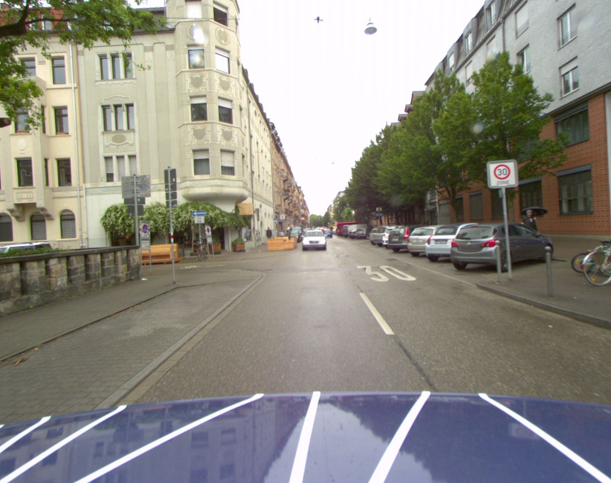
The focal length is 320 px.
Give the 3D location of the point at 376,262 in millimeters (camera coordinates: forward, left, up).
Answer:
(14562, -3239, -923)

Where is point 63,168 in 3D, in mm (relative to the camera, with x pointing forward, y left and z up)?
(23387, 17026, 5173)

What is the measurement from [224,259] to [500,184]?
1651cm

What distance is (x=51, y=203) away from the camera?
23.1 m

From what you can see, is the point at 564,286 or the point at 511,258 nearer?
the point at 564,286

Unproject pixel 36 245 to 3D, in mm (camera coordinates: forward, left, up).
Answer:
(20208, 16136, -229)

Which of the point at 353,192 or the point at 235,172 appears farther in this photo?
the point at 353,192

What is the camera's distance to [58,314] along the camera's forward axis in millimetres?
7052

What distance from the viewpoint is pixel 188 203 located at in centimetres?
2275

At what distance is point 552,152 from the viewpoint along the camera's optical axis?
14.9 metres

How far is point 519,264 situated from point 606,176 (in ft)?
29.8

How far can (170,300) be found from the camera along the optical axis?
27.5ft

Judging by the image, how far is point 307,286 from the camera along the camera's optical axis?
30.9 ft

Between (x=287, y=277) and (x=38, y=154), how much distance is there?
2158cm

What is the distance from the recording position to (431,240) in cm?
1307

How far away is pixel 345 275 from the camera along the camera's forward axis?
1084 cm

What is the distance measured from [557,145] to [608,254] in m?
15.4

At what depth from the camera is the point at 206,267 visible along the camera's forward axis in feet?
53.3

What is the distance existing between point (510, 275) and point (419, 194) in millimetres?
21024

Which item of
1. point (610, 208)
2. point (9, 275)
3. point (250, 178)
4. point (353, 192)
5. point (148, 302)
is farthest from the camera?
point (353, 192)

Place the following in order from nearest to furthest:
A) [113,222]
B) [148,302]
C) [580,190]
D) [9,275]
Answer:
[9,275] → [148,302] → [580,190] → [113,222]

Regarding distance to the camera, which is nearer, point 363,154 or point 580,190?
point 580,190

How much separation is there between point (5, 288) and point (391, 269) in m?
10.4
